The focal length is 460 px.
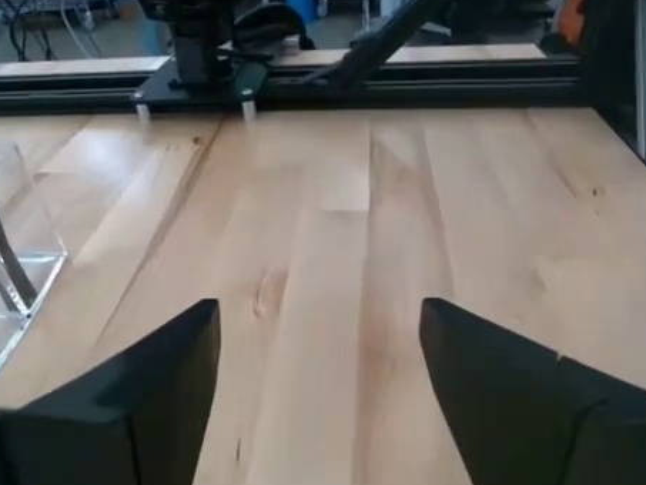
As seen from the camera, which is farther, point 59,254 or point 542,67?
point 542,67

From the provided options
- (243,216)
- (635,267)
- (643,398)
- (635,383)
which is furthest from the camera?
(243,216)

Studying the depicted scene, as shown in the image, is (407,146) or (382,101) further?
(382,101)

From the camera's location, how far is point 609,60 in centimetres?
39.4

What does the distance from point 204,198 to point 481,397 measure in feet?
0.913

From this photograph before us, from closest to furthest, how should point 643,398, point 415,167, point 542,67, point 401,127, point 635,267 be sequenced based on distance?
1. point 643,398
2. point 635,267
3. point 415,167
4. point 401,127
5. point 542,67

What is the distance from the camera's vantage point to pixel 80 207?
32.7 cm

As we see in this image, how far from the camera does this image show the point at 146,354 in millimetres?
73

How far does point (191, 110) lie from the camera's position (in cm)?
43.9

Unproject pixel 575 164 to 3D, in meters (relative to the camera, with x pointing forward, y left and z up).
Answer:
(0.351, -0.183, 0.057)

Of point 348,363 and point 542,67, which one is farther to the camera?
point 542,67

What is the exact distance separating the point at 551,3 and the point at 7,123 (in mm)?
3650

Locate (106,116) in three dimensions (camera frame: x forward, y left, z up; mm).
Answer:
(454, 222, 129)

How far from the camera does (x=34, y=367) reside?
8.57 inches

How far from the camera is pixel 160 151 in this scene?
0.388m

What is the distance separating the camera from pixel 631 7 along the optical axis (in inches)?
14.55

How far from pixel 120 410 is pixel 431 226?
0.260 m

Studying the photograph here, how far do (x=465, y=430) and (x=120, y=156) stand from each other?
37.6cm

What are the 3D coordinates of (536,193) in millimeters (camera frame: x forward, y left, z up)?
(323, -143, 33)

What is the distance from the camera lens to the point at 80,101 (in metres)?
0.458

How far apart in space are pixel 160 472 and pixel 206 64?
0.423 meters

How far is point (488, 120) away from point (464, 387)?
0.366m

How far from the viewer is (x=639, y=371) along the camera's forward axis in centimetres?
21.4
